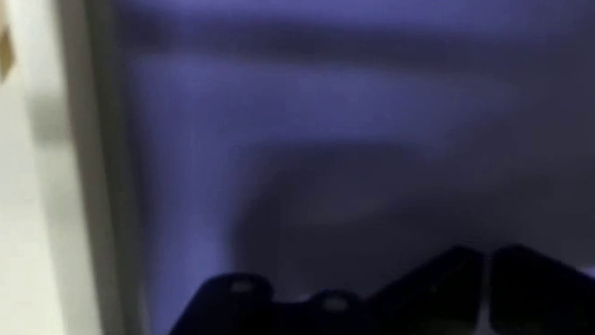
Prompt: depth of the spot at pixel column 151, row 46
A) 5 in B) 1 in C) 3 in D) 2 in
Response: A

Prompt: distance camera the spot at pixel column 261, row 238
A) 1 in B) 6 in C) 3 in D) 2 in
Response: B

Prompt: For this image, determine the depth of the spot at pixel column 282, row 40.
A) 9 in B) 5 in
Response: B

Prompt: Where along the depth axis is the spot at pixel column 187, row 165, counting from the camera?
A) 5 in B) 8 in C) 13 in D) 19 in
Response: A

Prompt: Is the spot at pixel column 69, row 216 in excess of 9 in from the lens?
A) No B) Yes
Response: A

Prompt: In three-dimensional space, how far apart are the spot at pixel column 282, row 40 and the spot at pixel column 69, row 216?
A) 2 in B) 4 in
Response: A

Prompt: What depth would a depth sensor at the camera report for the spot at pixel column 81, row 252?
A) 3 in B) 21 in C) 10 in D) 5 in
Response: D

